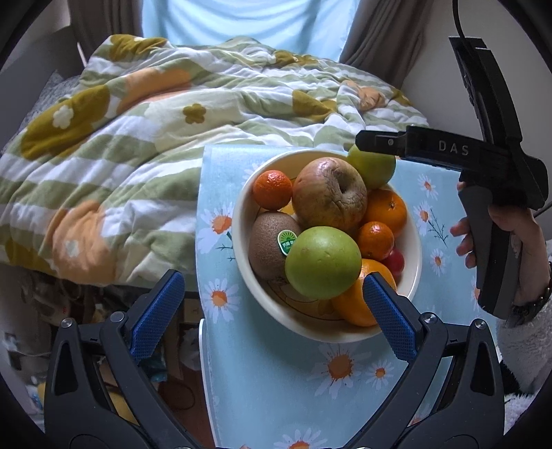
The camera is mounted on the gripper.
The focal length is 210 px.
How far is the surface at <215, 296> from me, looking through this camera?
Estimated at 17.1 centimetres.
Is the surface at <149, 223> farther from the camera than the surface at <375, 375>? Write 1 for yes and 0 for no.
1
Which has more distance from the camera: the surface at <365, 63> or the surface at <114, 121>?
That's the surface at <365, 63>.
How far back from the lens is the surface at <279, 341>?
The depth is 16.1 centimetres.
Q: distance between the surface at <114, 121> and the surface at <365, 63>?
roughly 141.6 centimetres
Depth reading at the surface at <290, 35>?
The depth is 100.5 centimetres.
